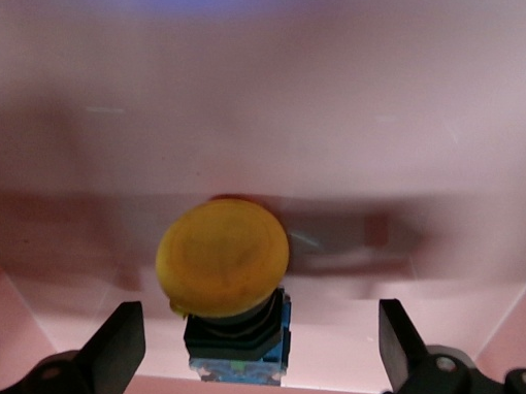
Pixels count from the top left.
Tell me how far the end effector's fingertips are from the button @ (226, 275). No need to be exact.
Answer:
0.06 m
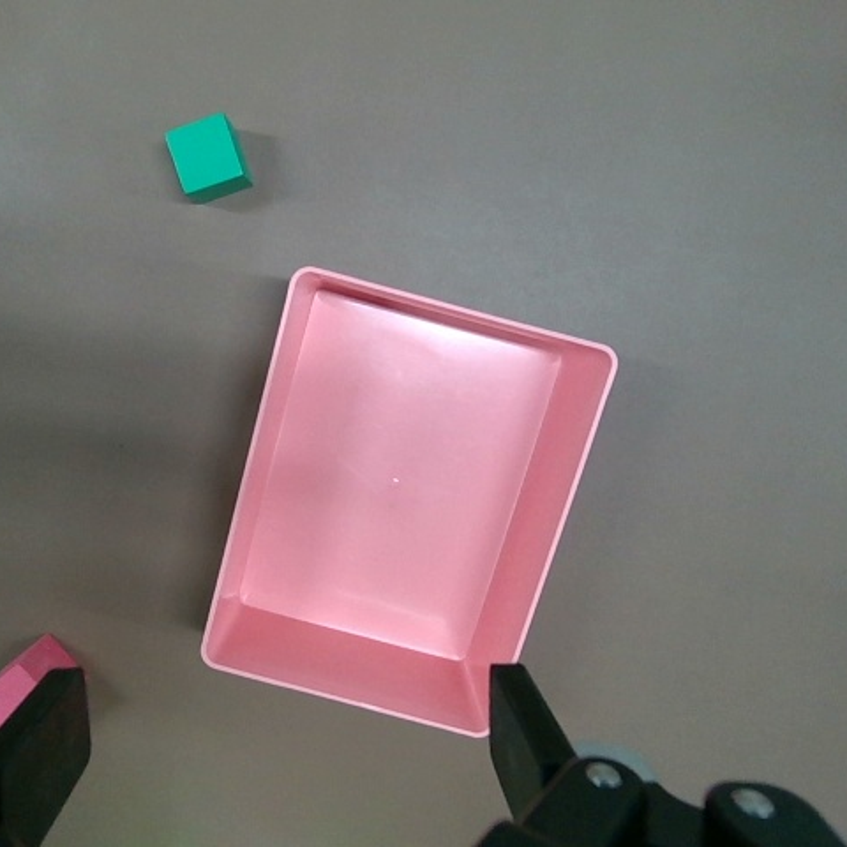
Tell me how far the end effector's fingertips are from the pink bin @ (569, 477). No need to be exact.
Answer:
0.40 m
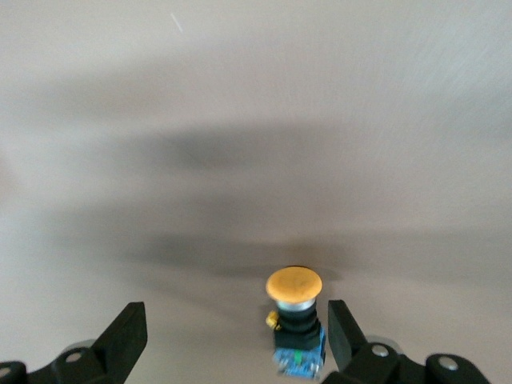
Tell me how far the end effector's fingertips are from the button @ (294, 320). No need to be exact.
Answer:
0.08 m
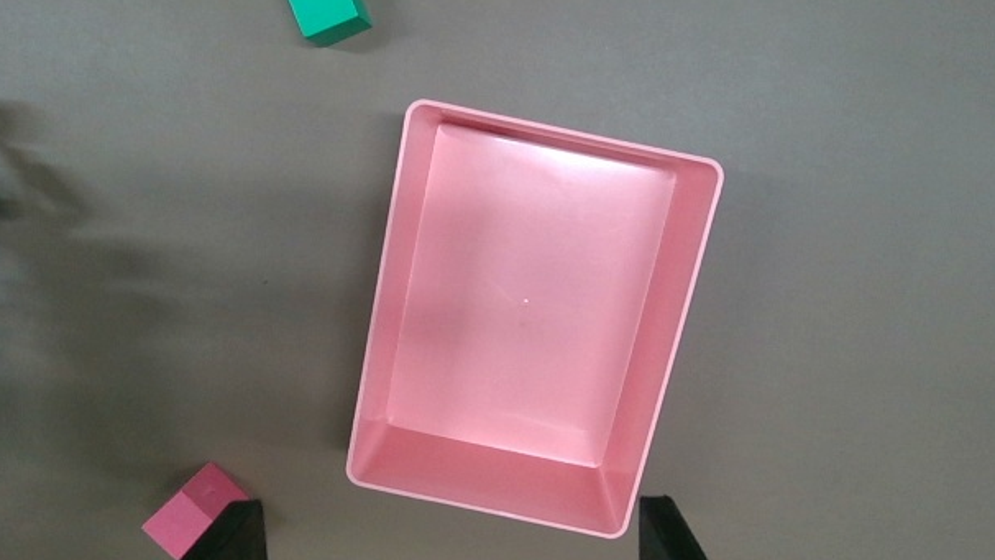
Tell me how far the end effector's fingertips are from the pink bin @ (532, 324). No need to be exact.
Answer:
0.44 m
